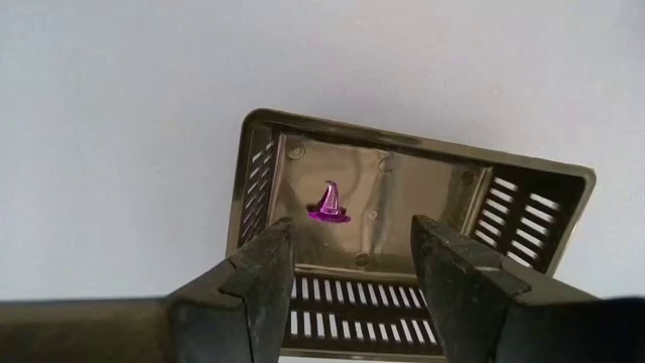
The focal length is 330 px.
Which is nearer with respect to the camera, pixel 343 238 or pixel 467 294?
pixel 467 294

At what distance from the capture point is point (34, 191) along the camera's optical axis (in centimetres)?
16.8

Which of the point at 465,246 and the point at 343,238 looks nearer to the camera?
the point at 465,246

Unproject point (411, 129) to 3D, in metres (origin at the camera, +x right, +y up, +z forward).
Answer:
(0.050, 0.030, 0.182)

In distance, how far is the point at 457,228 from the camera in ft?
0.651

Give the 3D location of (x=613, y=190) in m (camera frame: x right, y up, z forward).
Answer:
(0.187, -0.004, 0.208)

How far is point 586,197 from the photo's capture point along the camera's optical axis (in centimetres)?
14.5

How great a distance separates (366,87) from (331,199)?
0.063 m

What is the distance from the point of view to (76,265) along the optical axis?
182 millimetres

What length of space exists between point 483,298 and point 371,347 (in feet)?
0.362

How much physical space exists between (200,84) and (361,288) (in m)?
0.144

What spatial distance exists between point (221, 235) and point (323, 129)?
0.329 ft

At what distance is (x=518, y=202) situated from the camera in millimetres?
172

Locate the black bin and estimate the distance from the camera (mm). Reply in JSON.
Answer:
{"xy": [403, 217], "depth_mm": 193}

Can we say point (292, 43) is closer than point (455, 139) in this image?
Yes

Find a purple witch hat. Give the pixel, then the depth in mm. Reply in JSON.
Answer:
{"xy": [328, 202], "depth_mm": 182}

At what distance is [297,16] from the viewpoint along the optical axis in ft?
0.522

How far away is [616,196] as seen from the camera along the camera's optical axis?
0.688ft

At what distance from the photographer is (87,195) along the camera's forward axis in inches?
6.76
